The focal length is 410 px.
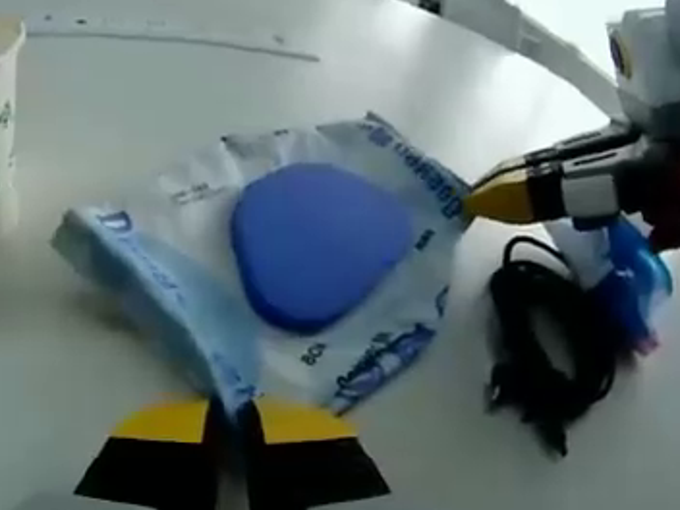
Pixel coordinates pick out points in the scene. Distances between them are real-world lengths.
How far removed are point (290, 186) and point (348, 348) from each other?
0.08m

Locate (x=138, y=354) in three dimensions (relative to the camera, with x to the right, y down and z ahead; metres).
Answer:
(-0.068, 0.036, 0.127)

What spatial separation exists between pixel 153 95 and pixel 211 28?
13.2 centimetres

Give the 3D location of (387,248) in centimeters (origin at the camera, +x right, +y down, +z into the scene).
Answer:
(2.2, -0.3, 18.7)

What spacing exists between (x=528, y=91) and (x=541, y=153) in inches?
13.87

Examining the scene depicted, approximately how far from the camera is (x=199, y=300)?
131 millimetres

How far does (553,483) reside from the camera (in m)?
0.15

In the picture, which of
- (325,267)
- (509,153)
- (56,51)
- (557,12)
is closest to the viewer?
(325,267)

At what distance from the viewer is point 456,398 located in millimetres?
162

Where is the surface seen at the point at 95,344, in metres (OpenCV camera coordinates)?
(-0.083, 0.034, 0.122)

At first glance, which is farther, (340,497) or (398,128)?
(398,128)

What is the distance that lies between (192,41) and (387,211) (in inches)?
8.53

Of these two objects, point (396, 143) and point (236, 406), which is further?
point (396, 143)

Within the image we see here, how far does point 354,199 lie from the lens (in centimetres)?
19.7

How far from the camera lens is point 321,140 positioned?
0.736 feet

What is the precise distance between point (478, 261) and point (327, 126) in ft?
0.38

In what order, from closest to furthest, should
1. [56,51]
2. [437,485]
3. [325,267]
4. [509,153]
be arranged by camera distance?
[437,485] → [325,267] → [56,51] → [509,153]

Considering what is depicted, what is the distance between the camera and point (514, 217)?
0.21 metres

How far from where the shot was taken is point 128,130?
19.2 centimetres

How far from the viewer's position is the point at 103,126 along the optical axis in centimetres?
18.8

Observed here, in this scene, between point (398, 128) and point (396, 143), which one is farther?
point (398, 128)

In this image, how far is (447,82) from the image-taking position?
38.9cm

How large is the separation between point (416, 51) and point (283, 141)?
306 mm
